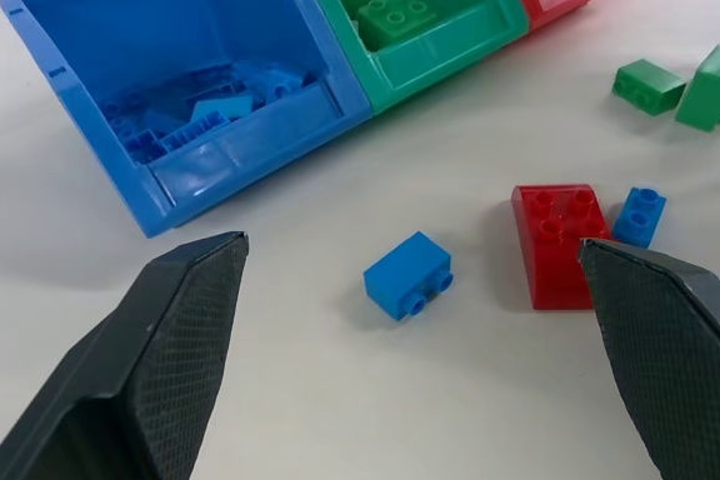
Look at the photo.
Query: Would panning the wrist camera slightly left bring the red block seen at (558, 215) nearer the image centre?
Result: no
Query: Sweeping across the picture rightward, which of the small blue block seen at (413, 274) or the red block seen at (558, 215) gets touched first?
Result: the small blue block
